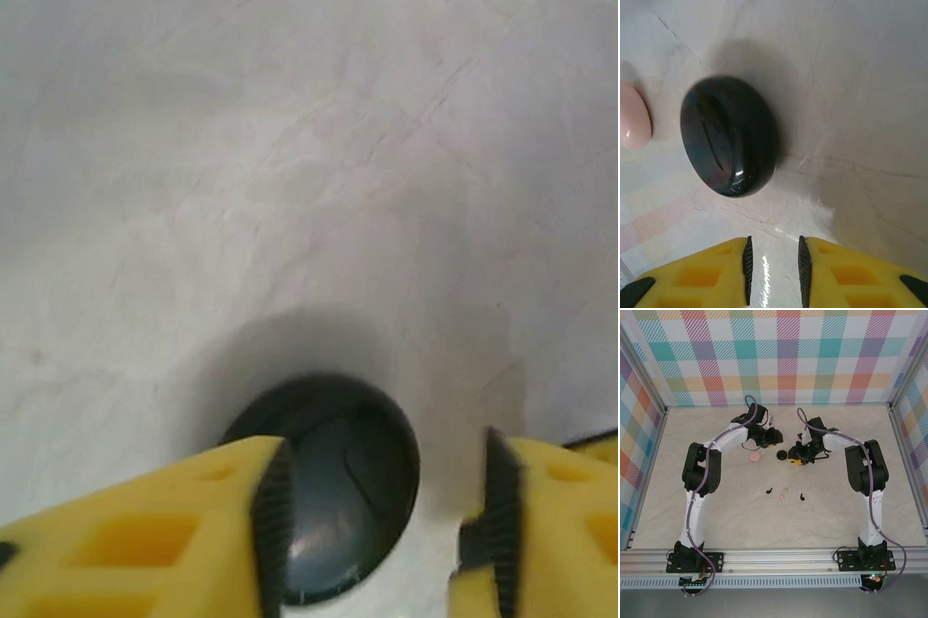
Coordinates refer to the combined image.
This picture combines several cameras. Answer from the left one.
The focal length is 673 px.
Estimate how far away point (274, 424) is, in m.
0.136
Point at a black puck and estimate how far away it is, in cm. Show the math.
Pixel: (352, 465)
Edge pixels: (296, 378), (370, 573)
Apparent size = sqrt((370 - 296)^2 + (573 - 378)^2) = 209 px
Real size: about 4.6 cm
Depth = focal length * real size / apparent size = 673 * 4.6 / 209 = 14.8 cm
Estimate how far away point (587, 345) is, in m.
0.215
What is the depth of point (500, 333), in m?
0.190
